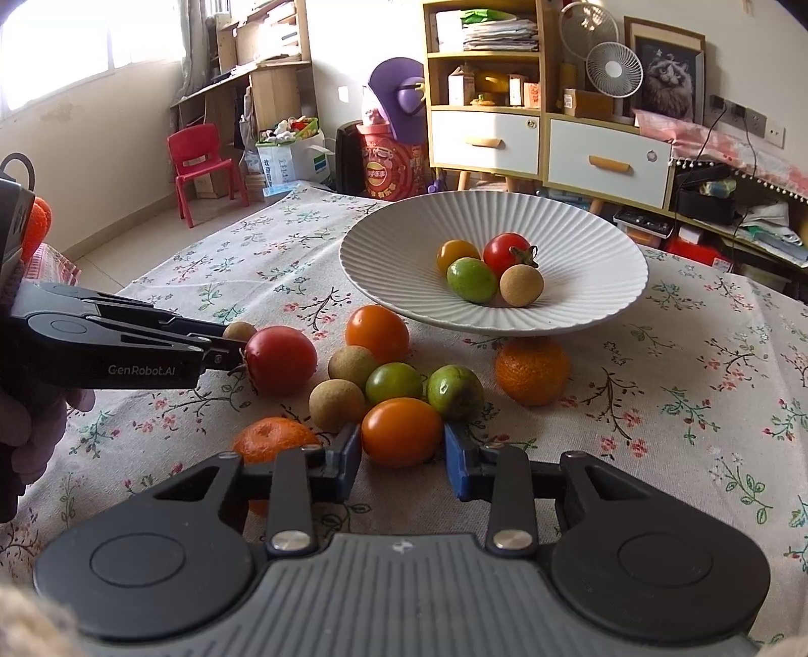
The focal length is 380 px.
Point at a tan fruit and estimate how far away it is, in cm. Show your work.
Position in the image: (520, 283)
Endpoints: (510, 267), (532, 302)
Apparent span = sqrt((532 - 510)**2 + (302 - 267)**2) = 41 px
True span ~ 2.5 cm
Distance from the camera = focal length * true span / apparent span = 380 * 2.5 / 41 = 23.2 cm
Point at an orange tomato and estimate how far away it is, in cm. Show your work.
Position in the image: (402, 432)
Endpoints: (402, 397), (402, 467)
Apparent span = 467 - 397 = 70 px
True span ~ 2.7 cm
Distance from the camera = focal length * true span / apparent span = 380 * 2.7 / 70 = 14.7 cm
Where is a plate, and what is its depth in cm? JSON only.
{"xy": [593, 270], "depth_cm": 23.3}
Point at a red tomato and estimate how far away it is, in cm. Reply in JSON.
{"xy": [509, 249], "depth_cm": 23.3}
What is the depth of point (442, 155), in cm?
112.5
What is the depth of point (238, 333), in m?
0.211
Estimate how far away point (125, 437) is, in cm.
17.9
